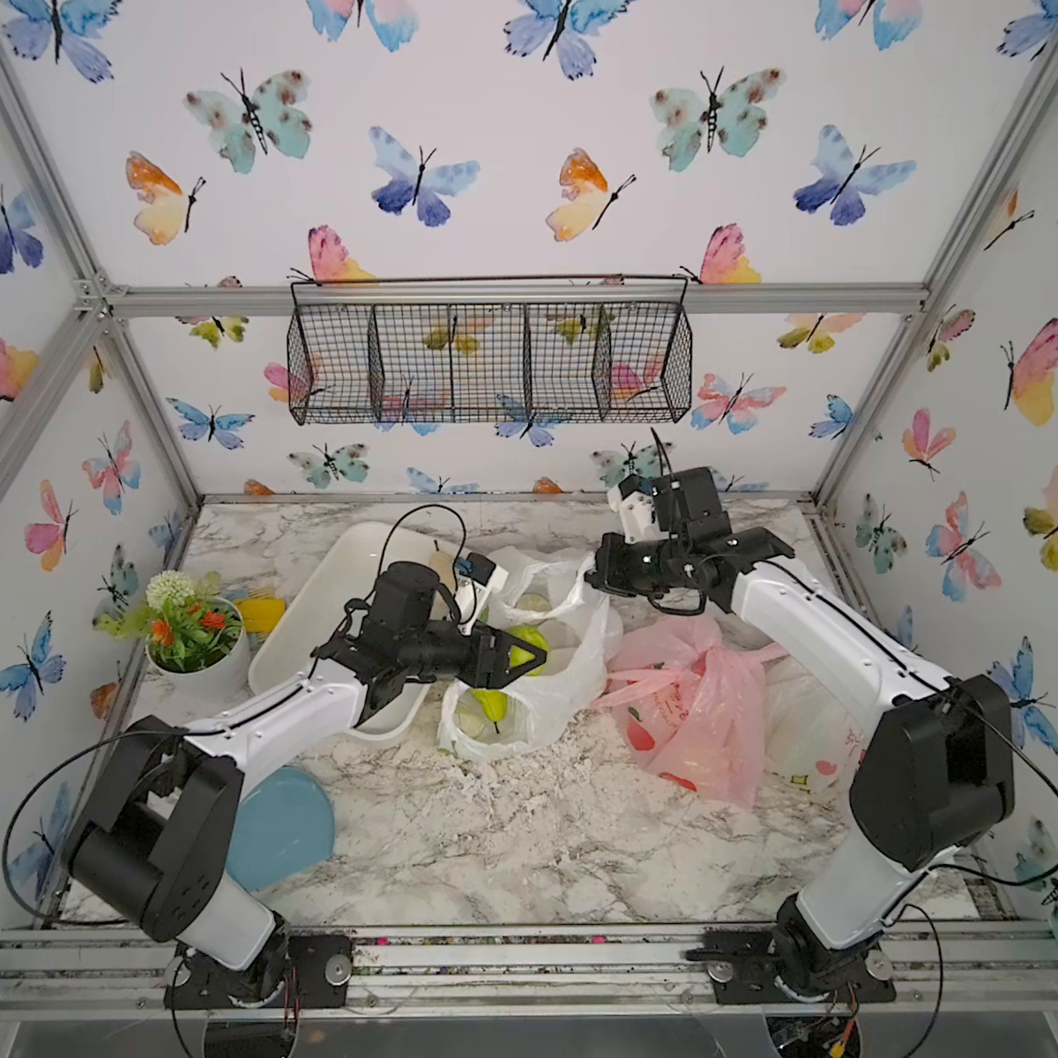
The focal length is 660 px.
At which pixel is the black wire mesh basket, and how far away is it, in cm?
(345, 352), 99.8 cm
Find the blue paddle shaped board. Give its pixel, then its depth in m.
(301, 820), 0.862 m
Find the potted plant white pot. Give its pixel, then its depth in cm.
(186, 623), 85.6 cm
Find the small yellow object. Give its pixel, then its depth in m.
(259, 614), 1.102 m
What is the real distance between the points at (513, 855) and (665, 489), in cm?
49.4
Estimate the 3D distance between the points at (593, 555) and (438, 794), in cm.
38.3
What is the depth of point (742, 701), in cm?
82.7
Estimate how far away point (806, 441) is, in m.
1.178
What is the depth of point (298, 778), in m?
0.882
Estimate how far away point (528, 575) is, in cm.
84.6
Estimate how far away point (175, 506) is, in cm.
122.4
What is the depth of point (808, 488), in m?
1.274
